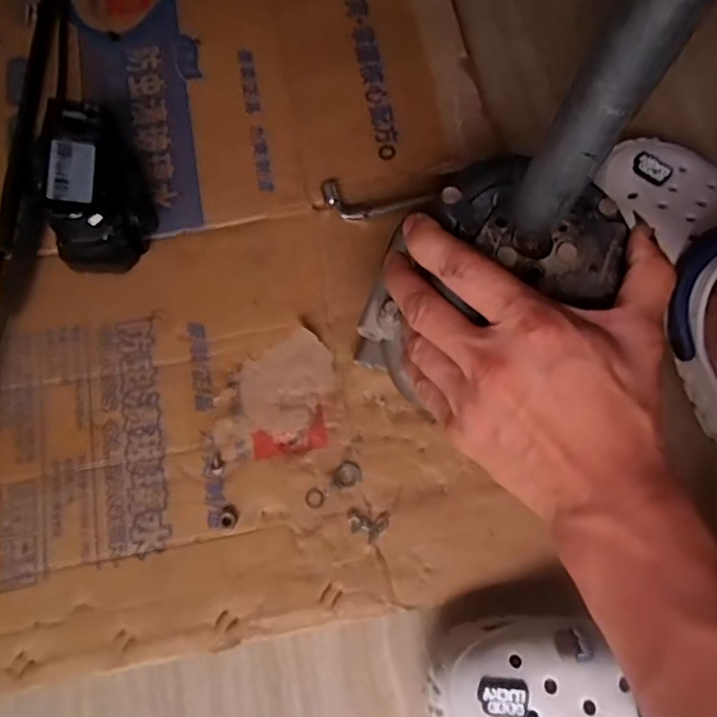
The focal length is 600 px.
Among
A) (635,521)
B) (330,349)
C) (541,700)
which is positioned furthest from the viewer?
(330,349)

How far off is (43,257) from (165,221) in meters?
0.103

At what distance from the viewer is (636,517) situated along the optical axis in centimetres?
23.8

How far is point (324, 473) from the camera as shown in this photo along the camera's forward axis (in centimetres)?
45.3

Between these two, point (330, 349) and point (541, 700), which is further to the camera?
point (330, 349)

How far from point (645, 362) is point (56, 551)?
0.408m

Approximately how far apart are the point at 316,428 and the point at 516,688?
0.218 meters

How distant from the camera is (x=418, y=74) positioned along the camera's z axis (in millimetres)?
550

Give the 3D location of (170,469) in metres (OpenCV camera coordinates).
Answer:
(-0.143, 0.084, 0.451)

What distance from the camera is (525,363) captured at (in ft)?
0.829

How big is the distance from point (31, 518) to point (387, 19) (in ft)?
1.751

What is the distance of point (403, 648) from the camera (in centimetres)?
43.1

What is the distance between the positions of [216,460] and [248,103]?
1.060ft

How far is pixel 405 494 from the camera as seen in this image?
0.449 meters

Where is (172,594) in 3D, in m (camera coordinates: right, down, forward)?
(-0.132, 0.168, 0.424)

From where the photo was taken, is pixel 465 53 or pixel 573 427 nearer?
pixel 573 427

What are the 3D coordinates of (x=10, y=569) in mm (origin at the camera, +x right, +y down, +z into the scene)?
(-249, 151, 426)

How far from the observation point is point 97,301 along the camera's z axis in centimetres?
48.7

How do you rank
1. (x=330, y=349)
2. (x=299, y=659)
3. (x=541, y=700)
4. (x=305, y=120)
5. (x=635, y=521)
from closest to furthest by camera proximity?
(x=635, y=521) < (x=541, y=700) < (x=299, y=659) < (x=330, y=349) < (x=305, y=120)

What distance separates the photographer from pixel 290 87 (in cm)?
54.6

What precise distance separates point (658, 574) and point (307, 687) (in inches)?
11.44

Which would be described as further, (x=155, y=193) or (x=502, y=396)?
(x=155, y=193)

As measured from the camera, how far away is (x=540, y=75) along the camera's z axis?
0.579 meters
